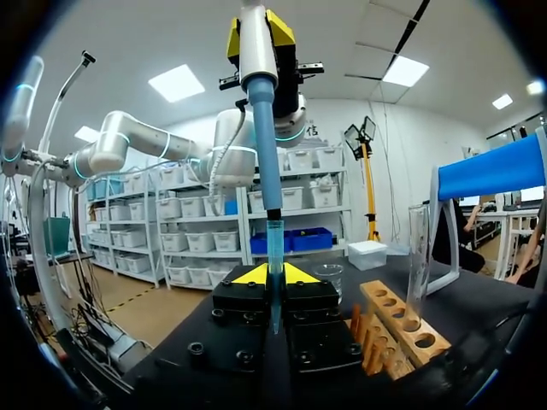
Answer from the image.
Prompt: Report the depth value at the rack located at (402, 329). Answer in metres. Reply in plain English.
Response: Along the camera's viewing axis, the rack located at (402, 329) is 0.11m out.

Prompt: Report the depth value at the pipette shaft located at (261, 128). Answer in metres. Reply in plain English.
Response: Along the camera's viewing axis, the pipette shaft located at (261, 128) is 0.10m out.

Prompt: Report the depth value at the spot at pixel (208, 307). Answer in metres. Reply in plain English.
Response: Along the camera's viewing axis, the spot at pixel (208, 307) is 0.34m out.

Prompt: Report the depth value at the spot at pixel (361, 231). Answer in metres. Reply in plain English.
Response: Along the camera's viewing axis, the spot at pixel (361, 231) is 2.26m out.

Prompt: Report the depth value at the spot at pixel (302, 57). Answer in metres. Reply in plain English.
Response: Along the camera's viewing axis, the spot at pixel (302, 57) is 1.57m out.

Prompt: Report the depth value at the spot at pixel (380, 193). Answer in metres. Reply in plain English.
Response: Along the camera's viewing axis, the spot at pixel (380, 193) is 2.29m out.

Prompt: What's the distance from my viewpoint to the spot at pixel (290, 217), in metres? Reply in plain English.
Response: The distance from the camera to the spot at pixel (290, 217) is 2.39m.

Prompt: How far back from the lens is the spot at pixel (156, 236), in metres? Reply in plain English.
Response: The camera's distance to the spot at pixel (156, 236) comes out to 2.23m.

